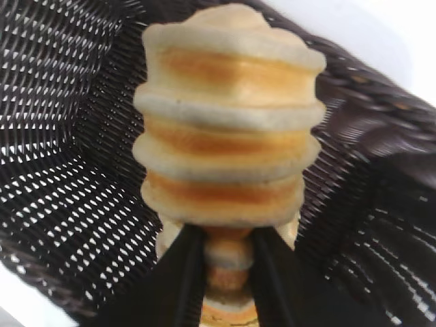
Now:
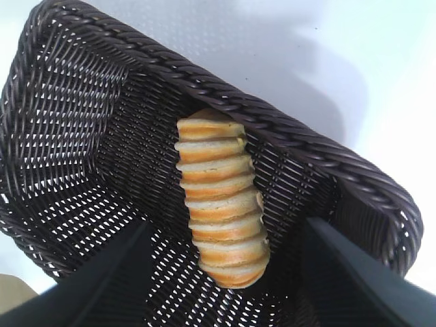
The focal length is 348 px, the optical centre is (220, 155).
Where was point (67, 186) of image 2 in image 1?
[35, 156]
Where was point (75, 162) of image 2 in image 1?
[47, 127]
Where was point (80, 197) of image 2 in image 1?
[52, 172]
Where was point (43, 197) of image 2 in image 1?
[5, 167]
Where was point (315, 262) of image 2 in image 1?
on the gripper
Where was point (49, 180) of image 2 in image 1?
[12, 147]
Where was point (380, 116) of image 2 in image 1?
out of view
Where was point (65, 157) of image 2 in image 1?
[35, 118]
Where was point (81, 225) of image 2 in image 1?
[55, 206]
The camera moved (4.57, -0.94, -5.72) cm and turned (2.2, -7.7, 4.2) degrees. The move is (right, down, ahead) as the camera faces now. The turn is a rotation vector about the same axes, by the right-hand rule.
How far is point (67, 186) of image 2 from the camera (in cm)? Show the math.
Match in image 1: (35, 156)
Lens distortion: small
Without the rotation = (35, 156) rotated by (-2.2, 7.7, -4.2) degrees = (92, 180)
Disparity in x = 92 − 67 = 25 px
Pixels from centre = 92 − 220 = -128 px
Depth = (focal length × move right − pixels from centre × move ahead) ÷ disparity = (348 × 4.57 − (-128) × (-5.72)) ÷ 25 = (1590.36 − 732.16) ÷ 25 = 858.2 ÷ 25 = 34.3 cm
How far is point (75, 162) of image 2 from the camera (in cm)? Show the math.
Match in image 1: (47, 127)
Lens distortion: small
Without the rotation = (47, 127) rotated by (-2.2, 7.7, -4.2) degrees = (101, 152)
Disparity in x = 101 − 75 = 26 px
Pixels from centre = 101 − 220 = -119 px
Depth = (focal length × move right − pixels from centre × move ahead) ÷ disparity = (348 × 4.57 − (-119) × (-5.72)) ÷ 26 = (1590.36 − 680.68) ÷ 26 = 909.68 ÷ 26 = 35.0 cm
